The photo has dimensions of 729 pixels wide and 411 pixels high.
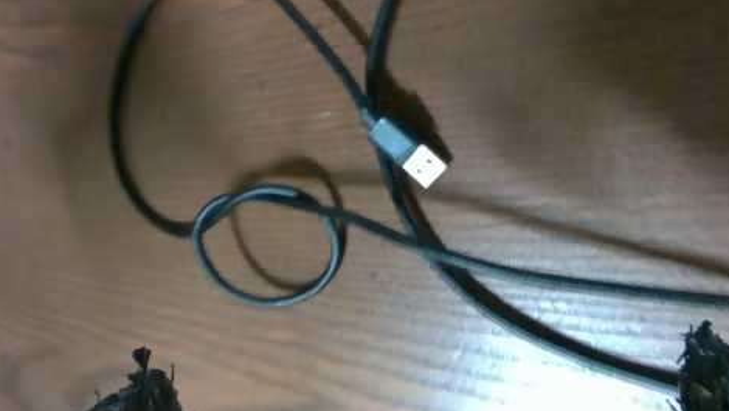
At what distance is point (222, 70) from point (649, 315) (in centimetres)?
20.6

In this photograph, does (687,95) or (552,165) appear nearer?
(687,95)

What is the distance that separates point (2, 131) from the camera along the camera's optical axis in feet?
1.167

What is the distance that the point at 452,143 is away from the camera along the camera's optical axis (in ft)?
0.605

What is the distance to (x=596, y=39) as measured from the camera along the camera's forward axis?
154 millimetres

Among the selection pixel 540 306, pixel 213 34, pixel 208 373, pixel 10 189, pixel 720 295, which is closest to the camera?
pixel 720 295

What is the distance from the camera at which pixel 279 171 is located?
0.754 feet

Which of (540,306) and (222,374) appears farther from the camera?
(222,374)

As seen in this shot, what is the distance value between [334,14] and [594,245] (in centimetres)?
13.5

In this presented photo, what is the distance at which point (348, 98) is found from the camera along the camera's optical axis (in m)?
0.207

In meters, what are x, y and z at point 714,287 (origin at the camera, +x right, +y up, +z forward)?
(0.106, -0.025, 0.141)

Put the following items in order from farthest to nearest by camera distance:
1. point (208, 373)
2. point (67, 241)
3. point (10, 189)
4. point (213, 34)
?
point (10, 189)
point (67, 241)
point (208, 373)
point (213, 34)

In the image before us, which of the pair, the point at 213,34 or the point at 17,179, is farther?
the point at 17,179

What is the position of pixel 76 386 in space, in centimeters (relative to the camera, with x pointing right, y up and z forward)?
(-18.5, -11.8, 33.9)

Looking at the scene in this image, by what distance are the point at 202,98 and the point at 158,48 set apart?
0.039 m

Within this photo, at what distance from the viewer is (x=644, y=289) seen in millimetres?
152

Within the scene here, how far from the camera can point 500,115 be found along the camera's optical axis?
0.173m

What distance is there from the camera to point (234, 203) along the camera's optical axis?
0.239 meters

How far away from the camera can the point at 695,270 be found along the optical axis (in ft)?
0.472

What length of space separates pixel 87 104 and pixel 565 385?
11.39 inches

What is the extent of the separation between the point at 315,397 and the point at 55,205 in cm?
21.5

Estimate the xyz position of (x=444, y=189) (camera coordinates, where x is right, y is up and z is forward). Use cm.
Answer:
(3.0, 0.6, 18.7)
